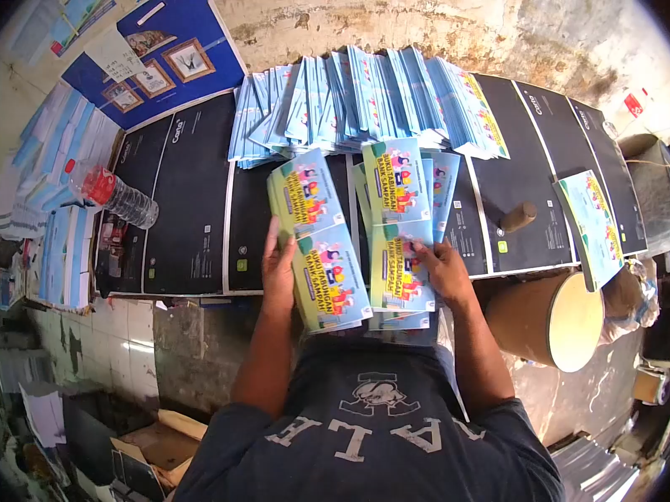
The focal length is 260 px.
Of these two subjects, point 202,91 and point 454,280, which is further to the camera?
point 202,91

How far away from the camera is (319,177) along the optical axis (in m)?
0.43

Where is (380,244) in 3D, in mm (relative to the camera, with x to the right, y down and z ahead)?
(79, -12, 443)

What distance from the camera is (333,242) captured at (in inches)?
16.13

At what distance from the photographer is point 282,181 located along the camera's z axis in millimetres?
461

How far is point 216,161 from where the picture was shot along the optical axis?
59.6cm

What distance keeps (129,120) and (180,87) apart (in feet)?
0.95

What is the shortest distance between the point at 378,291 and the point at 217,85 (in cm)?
75.9

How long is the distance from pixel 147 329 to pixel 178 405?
555mm

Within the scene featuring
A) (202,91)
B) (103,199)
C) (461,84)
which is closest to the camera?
(103,199)

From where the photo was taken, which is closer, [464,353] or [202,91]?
[464,353]

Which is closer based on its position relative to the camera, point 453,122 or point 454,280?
point 454,280

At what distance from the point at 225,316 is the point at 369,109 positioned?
1.26 m

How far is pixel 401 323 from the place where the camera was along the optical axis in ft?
1.36

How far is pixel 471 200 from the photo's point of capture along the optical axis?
505mm

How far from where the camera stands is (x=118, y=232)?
56.7 centimetres

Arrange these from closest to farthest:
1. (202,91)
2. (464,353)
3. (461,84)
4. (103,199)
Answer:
(464,353) < (103,199) < (461,84) < (202,91)

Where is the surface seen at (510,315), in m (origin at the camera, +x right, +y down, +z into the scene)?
(0.762, 0.278, 0.905)

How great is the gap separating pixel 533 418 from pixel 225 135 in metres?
2.01

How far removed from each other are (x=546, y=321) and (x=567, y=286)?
152 mm

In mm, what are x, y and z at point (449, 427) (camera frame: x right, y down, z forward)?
(135, 206, 228)

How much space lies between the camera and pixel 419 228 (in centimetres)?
41.9

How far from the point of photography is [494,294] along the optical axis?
1.09m
